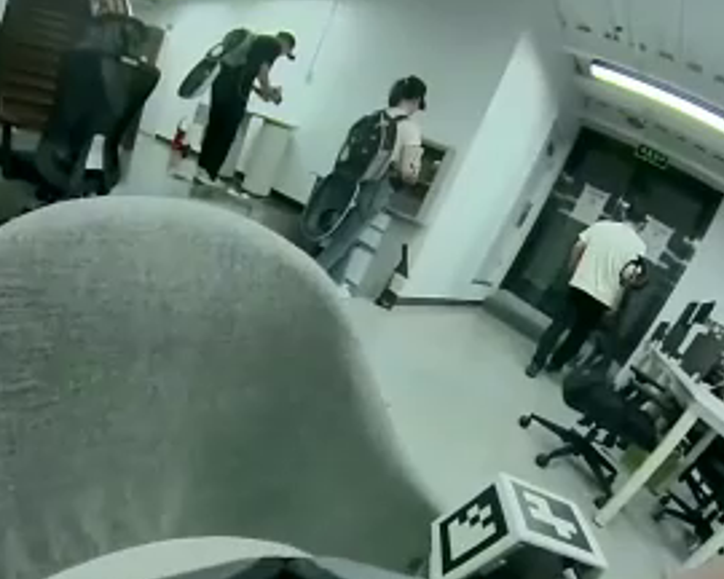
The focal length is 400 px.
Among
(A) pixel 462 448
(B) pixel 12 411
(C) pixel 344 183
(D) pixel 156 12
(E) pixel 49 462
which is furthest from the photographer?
(D) pixel 156 12

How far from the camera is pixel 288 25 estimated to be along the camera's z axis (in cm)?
412.6

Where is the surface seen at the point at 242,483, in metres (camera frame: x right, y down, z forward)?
(-0.091, 0.153, 0.285)

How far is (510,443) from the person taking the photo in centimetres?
200.6

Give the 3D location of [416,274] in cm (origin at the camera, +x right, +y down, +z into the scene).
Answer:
(44.8, -12.3, 337.8)

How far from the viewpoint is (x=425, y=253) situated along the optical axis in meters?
3.305

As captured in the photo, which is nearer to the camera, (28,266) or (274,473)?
(28,266)

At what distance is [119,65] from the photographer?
55.95 inches

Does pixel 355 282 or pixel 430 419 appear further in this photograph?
pixel 355 282

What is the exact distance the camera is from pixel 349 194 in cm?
287.7

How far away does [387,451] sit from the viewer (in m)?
0.315

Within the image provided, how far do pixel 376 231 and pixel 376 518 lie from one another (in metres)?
2.792

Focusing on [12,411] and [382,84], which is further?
[382,84]

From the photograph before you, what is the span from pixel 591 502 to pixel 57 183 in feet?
9.638

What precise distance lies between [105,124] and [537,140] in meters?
3.799

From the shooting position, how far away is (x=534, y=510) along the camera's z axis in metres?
0.216

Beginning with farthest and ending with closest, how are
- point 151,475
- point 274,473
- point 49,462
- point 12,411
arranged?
point 274,473
point 151,475
point 49,462
point 12,411

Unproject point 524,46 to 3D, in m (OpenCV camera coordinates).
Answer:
(1.278, -1.871, 2.982)

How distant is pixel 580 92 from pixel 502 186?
163.9 centimetres

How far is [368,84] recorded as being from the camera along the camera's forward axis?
3.522 metres

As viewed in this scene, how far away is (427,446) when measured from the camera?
5.401 feet

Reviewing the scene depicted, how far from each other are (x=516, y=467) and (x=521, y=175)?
3.122 m

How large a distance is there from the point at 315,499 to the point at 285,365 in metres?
0.126
